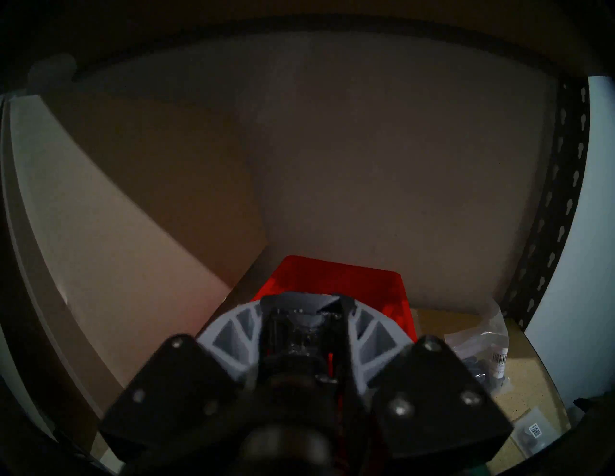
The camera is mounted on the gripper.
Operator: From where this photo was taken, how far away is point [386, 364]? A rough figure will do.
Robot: Point [386, 364] sits about 7cm away.
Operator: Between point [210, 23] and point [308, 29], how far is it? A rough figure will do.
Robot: 12cm
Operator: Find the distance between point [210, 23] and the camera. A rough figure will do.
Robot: Its depth is about 24cm.
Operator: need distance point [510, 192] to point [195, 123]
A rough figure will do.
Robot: Just about 39cm.
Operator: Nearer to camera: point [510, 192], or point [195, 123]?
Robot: Should be point [195, 123].
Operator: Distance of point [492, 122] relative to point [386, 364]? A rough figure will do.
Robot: Best guess: 32cm.
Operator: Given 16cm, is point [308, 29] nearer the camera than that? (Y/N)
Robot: N.
